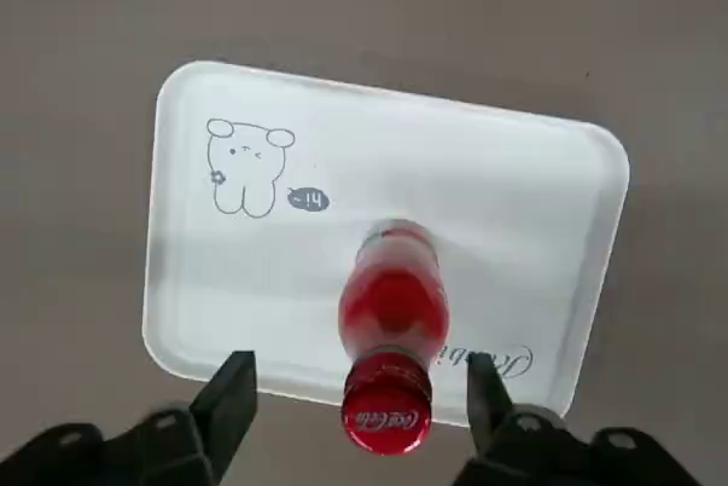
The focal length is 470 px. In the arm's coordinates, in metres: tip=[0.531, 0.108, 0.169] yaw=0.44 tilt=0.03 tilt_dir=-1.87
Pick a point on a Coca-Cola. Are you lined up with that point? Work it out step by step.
Coca-Cola: at (392, 306)
Spot straight below the gripper: (363, 367)
Error right in the image ≈ 0.008 m
Error up in the image ≈ 0.008 m
Image right, in the arm's axes = (cos(yaw), sin(yaw)) = (cos(0.44), sin(0.44)) = (0.905, 0.426)
Image up, in the arm's axes = (-sin(yaw), cos(yaw)) = (-0.426, 0.905)
Move = error right * image right + error up * image up = 0.008 * (0.905, 0.426) + 0.008 * (-0.426, 0.905) = (0.004, 0.011) m
Goal = tip + move = (0.531, 0.108) + (0.004, 0.011) = (0.535, 0.119) m
Length of the move = sqrt(0.004^2 + 0.011^2) = 0.012 m
Lined up (within 0.02 m)? 0.012 < 0.02, so yes
